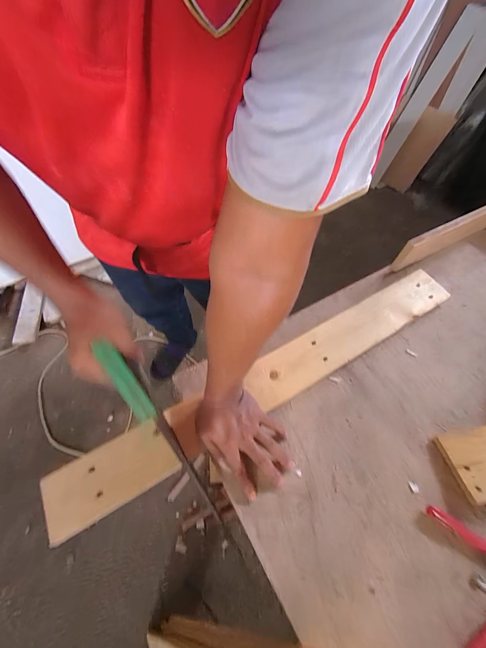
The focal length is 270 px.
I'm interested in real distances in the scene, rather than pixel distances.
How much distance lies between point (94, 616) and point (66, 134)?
53.62 inches

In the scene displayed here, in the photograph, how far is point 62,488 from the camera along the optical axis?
40.7 cm

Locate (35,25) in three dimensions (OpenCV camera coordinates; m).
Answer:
(-0.117, -0.168, 0.154)

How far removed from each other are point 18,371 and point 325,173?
1.642m

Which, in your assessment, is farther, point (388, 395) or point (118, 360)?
point (388, 395)

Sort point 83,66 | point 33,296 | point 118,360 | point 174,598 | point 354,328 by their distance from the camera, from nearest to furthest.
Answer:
point 83,66 → point 118,360 → point 354,328 → point 174,598 → point 33,296

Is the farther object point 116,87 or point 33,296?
point 33,296

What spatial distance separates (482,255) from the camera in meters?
0.753

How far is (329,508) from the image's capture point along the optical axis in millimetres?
413

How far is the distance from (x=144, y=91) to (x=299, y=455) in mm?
490

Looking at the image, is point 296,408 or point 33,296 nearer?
point 296,408

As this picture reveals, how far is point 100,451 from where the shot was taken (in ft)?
1.429

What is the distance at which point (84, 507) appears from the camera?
396 mm

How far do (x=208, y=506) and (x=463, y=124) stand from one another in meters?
2.740

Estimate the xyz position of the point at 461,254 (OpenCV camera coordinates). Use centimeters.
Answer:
(57.5, -18.2, 72.1)

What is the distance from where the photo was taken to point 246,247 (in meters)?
0.235

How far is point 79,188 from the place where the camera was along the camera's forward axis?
30.2cm

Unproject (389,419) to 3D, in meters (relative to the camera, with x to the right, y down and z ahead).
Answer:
(0.260, 0.170, 0.487)

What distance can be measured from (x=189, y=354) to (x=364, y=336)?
1023 millimetres

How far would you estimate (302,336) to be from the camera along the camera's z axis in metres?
0.553

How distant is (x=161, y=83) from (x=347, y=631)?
601 millimetres

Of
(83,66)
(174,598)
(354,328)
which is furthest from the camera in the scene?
(174,598)

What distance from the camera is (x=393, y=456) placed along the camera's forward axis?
1.495 ft
